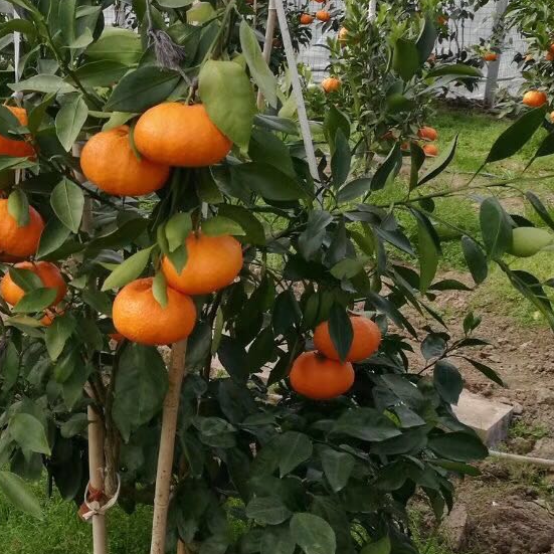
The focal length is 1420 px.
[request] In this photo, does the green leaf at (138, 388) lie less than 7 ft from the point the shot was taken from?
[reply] Yes
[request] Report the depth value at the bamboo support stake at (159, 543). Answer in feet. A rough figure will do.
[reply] Its depth is about 5 ft.
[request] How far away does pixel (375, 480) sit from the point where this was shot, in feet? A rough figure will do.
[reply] About 5 ft.
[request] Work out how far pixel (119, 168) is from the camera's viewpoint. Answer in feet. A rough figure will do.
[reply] 4 ft from the camera.
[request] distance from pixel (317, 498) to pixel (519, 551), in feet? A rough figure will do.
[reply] About 3 ft, straight-line.
